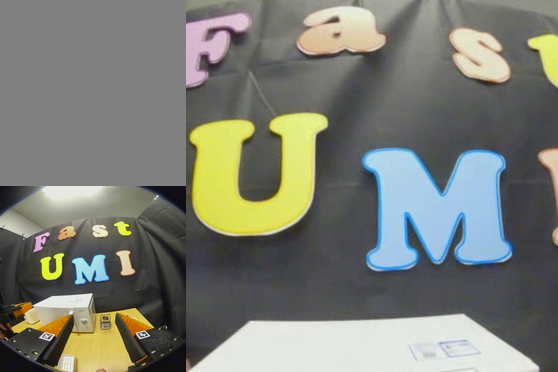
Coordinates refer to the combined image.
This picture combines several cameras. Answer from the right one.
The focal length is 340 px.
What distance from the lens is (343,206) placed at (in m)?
0.792

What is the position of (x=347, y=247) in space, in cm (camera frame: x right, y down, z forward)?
(-5.8, 16.2, 76.4)

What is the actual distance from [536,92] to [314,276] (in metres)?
0.928

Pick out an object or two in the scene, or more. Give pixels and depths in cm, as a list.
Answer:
- white microwave oven [356,368]: 35.4 cm

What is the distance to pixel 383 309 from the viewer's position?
2.387ft

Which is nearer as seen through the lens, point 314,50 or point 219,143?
point 219,143

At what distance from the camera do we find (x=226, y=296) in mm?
691

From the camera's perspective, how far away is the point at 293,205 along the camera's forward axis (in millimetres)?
769

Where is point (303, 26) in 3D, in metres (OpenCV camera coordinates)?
(-0.211, -0.610, 0.983)

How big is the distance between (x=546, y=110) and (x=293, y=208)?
0.840 metres

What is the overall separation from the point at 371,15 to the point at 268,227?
85.5 cm

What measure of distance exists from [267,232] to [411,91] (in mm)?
580

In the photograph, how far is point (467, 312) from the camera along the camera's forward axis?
733mm

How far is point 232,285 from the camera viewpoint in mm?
702

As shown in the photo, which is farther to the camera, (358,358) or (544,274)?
(544,274)

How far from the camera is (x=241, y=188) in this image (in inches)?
30.53

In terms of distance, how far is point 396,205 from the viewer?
0.801 metres

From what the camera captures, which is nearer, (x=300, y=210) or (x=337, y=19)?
(x=300, y=210)
